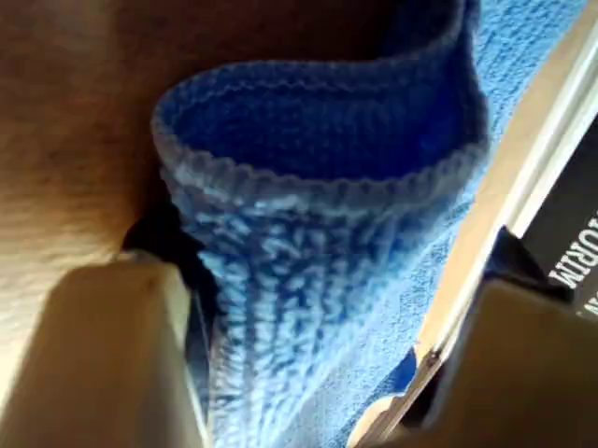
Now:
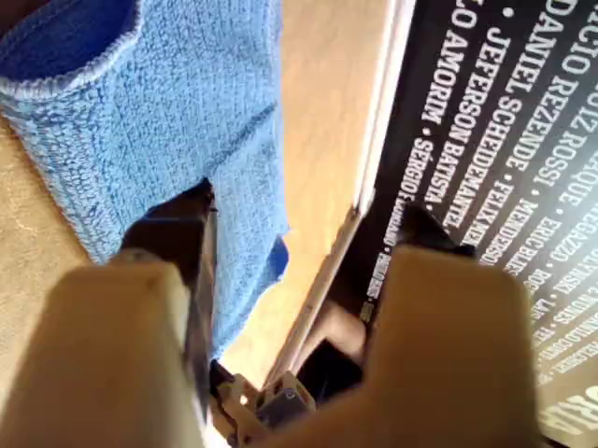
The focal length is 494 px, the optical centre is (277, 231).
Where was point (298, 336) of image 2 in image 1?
out of view
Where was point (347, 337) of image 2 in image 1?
out of view
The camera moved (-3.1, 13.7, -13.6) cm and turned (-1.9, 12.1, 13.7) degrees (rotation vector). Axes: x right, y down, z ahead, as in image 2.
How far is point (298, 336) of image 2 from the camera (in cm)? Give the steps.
Match in image 1: out of view, so can't triangulate
Depth by eye: about 71.9 cm
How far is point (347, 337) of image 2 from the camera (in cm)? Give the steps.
Match in image 1: out of view, so can't triangulate
Depth by eye: about 119.0 cm
